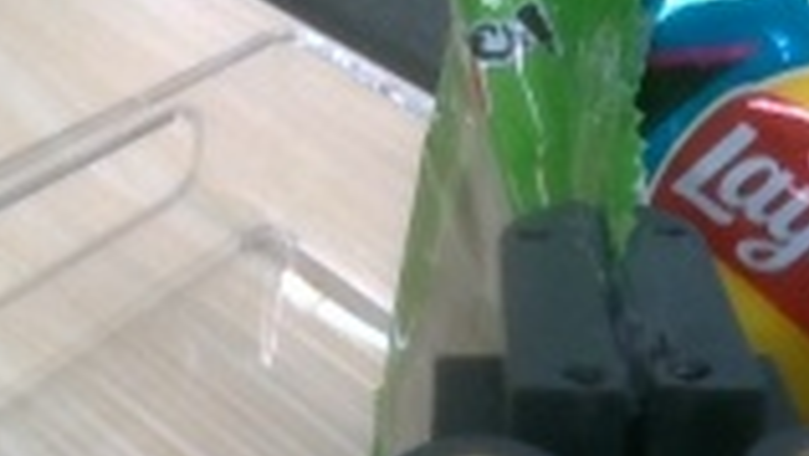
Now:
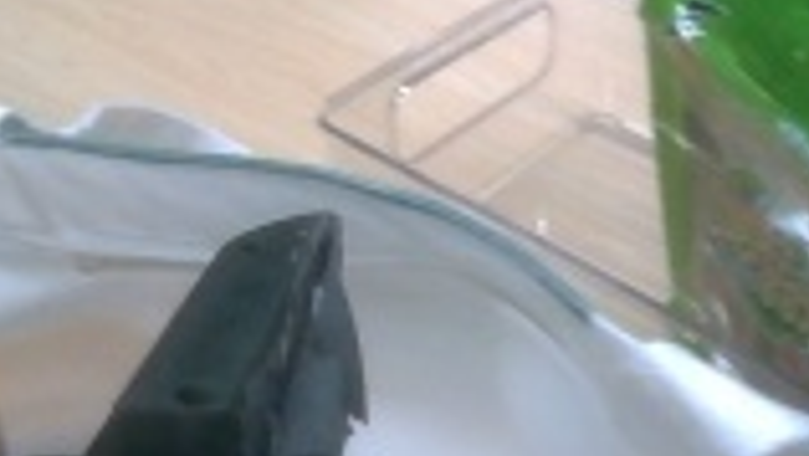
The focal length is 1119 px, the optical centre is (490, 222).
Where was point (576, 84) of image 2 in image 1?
[246, 181]
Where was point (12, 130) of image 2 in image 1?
out of view
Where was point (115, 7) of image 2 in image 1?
out of view
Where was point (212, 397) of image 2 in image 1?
on the gripper
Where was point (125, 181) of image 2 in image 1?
out of view
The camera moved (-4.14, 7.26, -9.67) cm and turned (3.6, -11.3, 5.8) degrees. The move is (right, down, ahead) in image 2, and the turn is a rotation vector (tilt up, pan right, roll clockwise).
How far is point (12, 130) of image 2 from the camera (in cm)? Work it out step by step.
In image 1: out of view, so can't triangulate
Estimated depth ≈ 23.0 cm
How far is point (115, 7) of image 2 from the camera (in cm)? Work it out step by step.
In image 1: out of view, so can't triangulate
Estimated depth ≈ 53.3 cm
